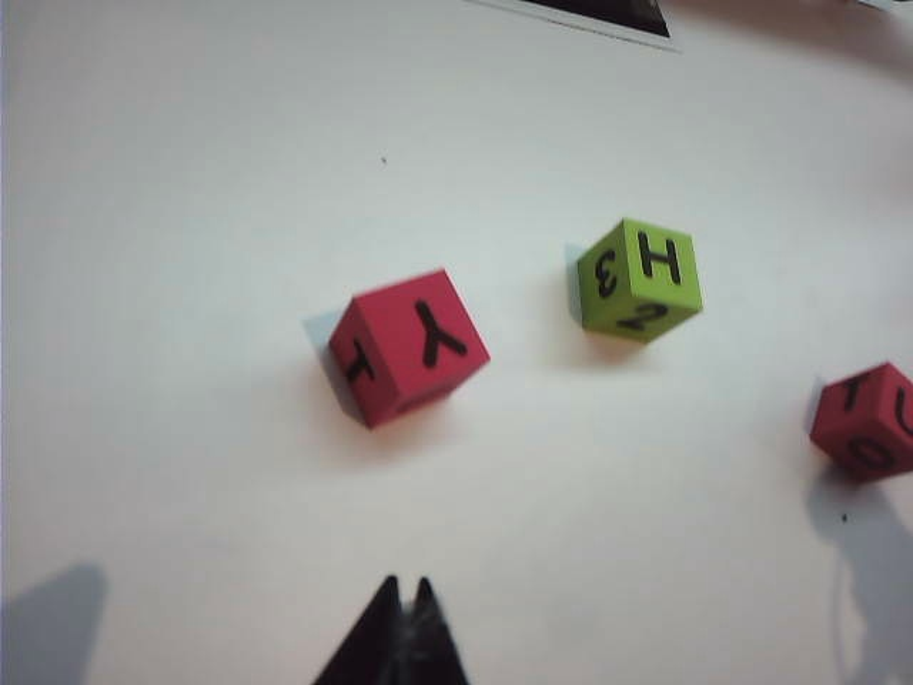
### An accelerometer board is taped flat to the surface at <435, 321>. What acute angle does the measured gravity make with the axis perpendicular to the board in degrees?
0

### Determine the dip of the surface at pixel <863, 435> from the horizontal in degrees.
90

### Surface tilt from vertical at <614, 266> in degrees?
1

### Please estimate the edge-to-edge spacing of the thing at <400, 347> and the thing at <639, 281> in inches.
4.1

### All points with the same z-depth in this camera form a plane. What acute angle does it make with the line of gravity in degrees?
57

